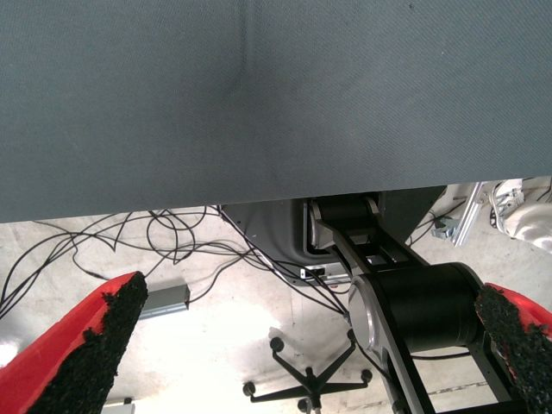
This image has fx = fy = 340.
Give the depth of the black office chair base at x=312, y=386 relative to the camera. About 1608 millimetres.
